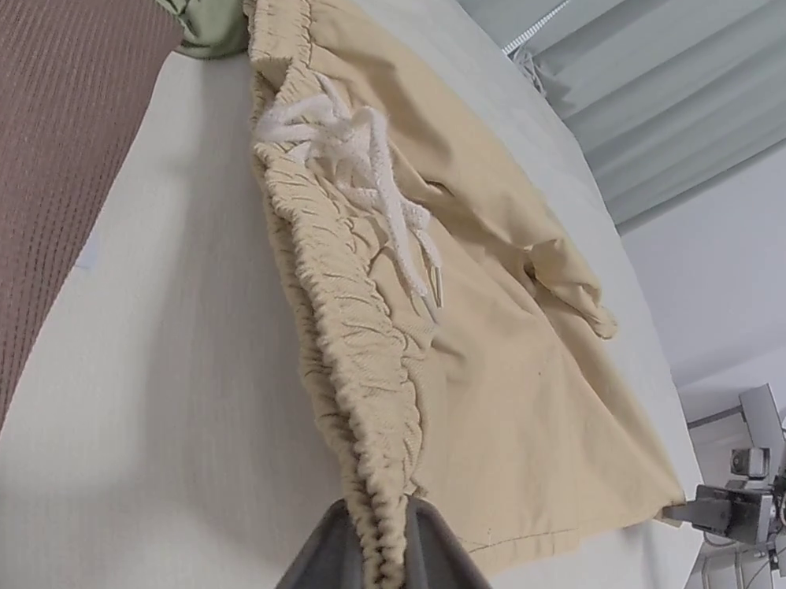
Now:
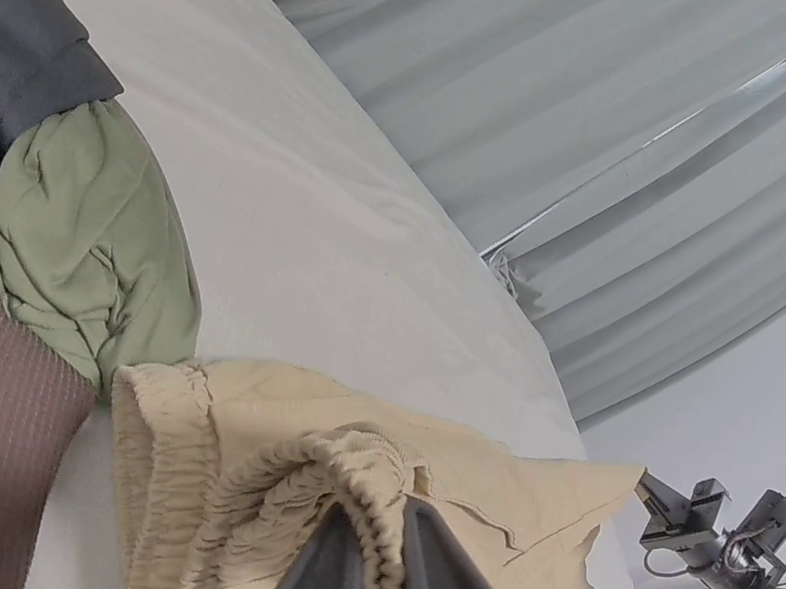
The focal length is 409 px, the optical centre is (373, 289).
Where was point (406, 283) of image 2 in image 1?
[426, 43]
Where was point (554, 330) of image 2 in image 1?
[585, 129]
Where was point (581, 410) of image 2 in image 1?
[616, 214]
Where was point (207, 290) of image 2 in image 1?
hidden
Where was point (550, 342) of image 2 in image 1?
[582, 142]
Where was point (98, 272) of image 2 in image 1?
out of view
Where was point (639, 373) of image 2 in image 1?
[675, 176]
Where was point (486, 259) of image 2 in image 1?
[510, 56]
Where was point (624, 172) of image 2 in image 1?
out of view
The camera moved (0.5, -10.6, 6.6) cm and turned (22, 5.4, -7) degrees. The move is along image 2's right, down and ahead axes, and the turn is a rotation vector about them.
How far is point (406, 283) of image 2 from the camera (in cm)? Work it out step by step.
Same point in image 1: (426, 43)
Lens distortion: too large to triangulate
Depth ≈ 52.9 cm
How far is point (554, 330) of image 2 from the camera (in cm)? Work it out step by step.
Same point in image 1: (585, 129)
Lens distortion: too large to triangulate
Depth ≈ 165.3 cm
